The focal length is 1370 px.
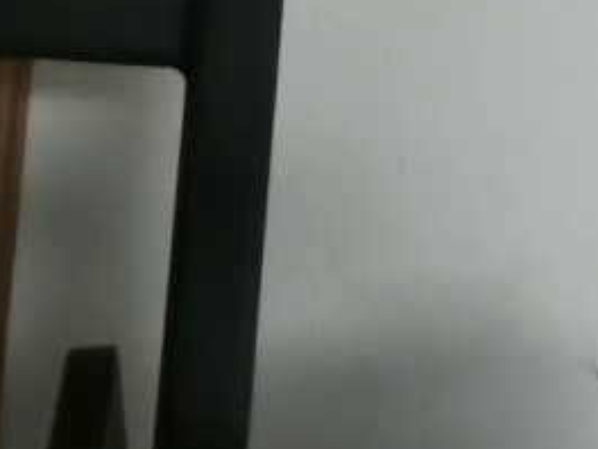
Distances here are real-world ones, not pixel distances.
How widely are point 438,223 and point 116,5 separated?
0.307 feet

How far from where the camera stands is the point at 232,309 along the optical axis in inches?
8.58

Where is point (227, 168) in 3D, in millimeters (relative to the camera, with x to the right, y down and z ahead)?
(-11, -9, 220)

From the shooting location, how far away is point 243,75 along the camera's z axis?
0.22 metres

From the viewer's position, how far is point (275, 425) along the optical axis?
0.29 metres

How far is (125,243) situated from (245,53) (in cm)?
8.3

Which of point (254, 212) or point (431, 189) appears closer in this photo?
point (254, 212)

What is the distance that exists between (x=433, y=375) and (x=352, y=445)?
0.073 ft

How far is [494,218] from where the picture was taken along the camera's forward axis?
29.0 cm

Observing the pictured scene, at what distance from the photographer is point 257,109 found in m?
0.22

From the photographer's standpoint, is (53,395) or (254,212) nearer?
(254,212)

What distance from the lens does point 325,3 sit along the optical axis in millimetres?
296

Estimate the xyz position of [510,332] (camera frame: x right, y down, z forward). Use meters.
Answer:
(0.043, 0.022, 0.287)

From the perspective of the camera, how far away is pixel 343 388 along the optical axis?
0.947 feet

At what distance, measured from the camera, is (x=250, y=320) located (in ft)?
0.72

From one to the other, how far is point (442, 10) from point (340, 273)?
0.06 meters

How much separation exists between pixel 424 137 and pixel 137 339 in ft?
0.24

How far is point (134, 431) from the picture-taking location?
287 mm

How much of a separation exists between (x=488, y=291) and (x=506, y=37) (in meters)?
0.05

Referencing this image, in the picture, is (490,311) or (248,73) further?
(490,311)

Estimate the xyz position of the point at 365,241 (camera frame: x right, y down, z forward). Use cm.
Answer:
(1.4, 0.4, 29.1)
